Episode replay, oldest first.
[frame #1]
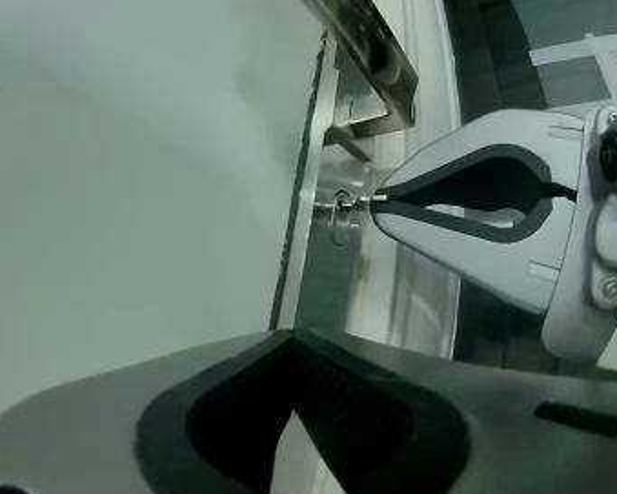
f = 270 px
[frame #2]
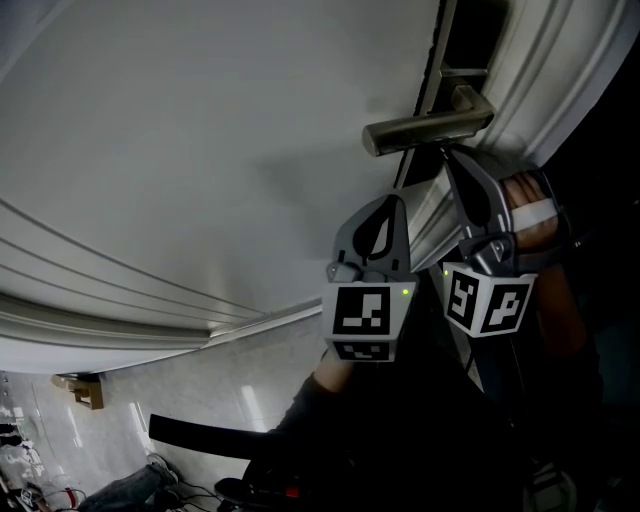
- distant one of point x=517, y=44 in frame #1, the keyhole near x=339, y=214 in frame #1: point x=517, y=44 in frame #1
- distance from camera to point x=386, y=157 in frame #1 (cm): 22
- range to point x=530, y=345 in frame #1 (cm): 41
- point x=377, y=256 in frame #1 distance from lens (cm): 22
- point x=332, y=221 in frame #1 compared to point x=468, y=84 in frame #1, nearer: point x=332, y=221 in frame #1
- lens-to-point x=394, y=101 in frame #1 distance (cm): 14
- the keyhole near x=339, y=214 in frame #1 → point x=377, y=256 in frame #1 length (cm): 6
